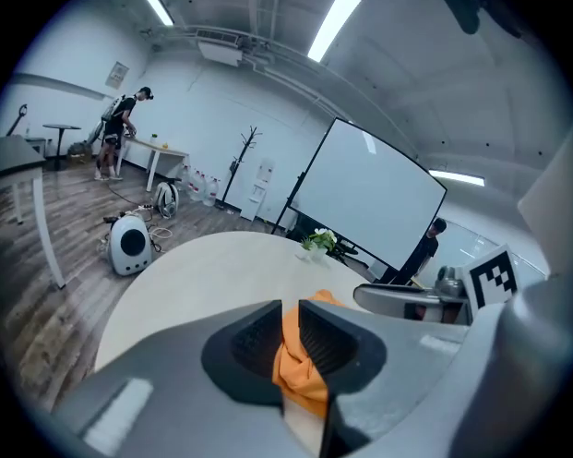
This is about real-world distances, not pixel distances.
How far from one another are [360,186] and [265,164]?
2.131 metres

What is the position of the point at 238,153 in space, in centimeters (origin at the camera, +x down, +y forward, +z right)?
(-149.6, 250.9, -95.1)

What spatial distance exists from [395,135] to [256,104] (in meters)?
3.220

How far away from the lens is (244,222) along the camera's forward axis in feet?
8.673

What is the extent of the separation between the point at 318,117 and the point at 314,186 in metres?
2.545

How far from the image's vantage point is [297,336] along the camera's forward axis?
18.6cm

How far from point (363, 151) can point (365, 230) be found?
643 millimetres

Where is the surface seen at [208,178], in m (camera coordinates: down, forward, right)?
(-0.988, 2.445, -1.528)

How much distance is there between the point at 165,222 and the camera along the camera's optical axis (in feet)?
4.589

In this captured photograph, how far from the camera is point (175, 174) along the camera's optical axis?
7.977ft

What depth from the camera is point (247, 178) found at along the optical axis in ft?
8.812

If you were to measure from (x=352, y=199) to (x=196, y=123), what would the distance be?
10.636 ft

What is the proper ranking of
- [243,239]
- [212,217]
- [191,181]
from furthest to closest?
[191,181]
[212,217]
[243,239]

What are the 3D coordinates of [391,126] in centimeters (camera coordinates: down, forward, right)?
(-238.4, 234.6, 241.5)

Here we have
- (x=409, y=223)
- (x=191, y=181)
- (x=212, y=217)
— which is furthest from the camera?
(x=191, y=181)

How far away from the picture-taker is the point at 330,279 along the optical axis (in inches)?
20.68

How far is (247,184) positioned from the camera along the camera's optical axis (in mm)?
2715

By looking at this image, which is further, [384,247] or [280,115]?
[280,115]

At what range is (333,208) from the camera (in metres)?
1.105

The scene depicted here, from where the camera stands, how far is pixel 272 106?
7.622 ft

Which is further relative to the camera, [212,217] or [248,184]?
[248,184]

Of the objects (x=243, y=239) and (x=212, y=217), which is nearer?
(x=243, y=239)

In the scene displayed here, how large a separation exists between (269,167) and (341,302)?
2750 millimetres
